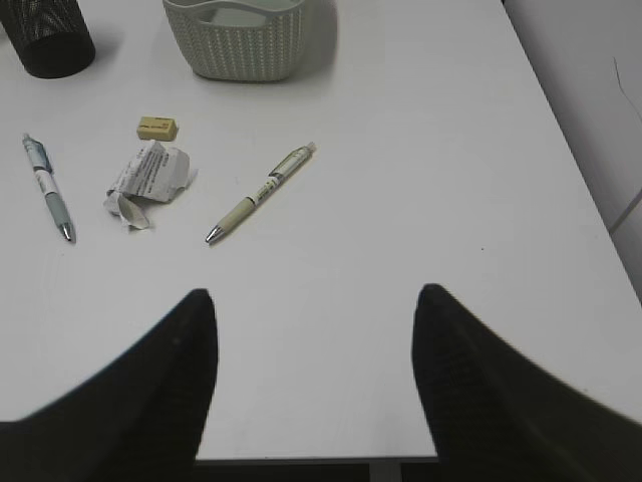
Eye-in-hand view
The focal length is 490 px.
Question: point x=372, y=127 or point x=45, y=294 nearer to camera
Tell me briefly.
Answer: Point x=45, y=294.

Question: point x=381, y=216 or point x=130, y=331 nearer to camera
Tell me briefly.
Answer: Point x=130, y=331.

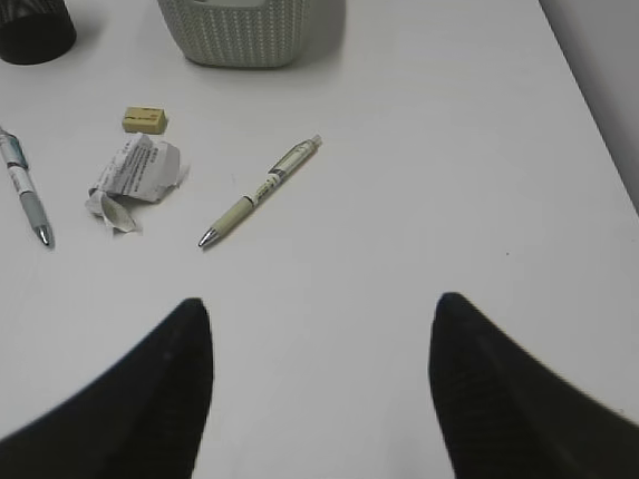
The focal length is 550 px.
Question: point x=381, y=367 or point x=497, y=1 nearer to camera
Tell me briefly.
Answer: Point x=381, y=367.

Question: point x=403, y=225 or point x=100, y=440 nearer to camera
Tell me briefly.
Answer: Point x=100, y=440.

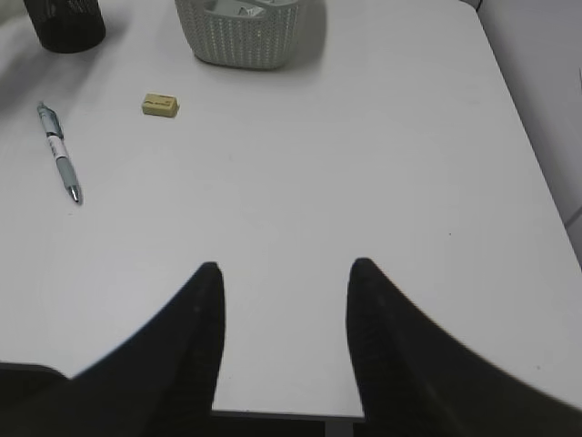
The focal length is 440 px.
Question: point x=396, y=403 or point x=445, y=172 nearer to camera
Tell me briefly.
Answer: Point x=396, y=403.

Question: point x=5, y=53 or point x=295, y=255 nearer to camera
Tell me briefly.
Answer: Point x=295, y=255.

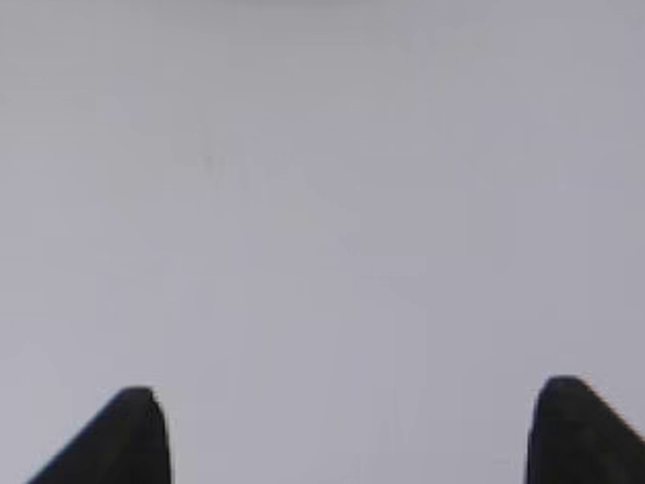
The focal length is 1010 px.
Question: point x=600, y=303 or point x=522, y=50 nearer to camera
Tell me briefly.
Answer: Point x=600, y=303.

Question: point x=625, y=235 or point x=287, y=462 nearer to camera
Tell me briefly.
Answer: Point x=287, y=462.

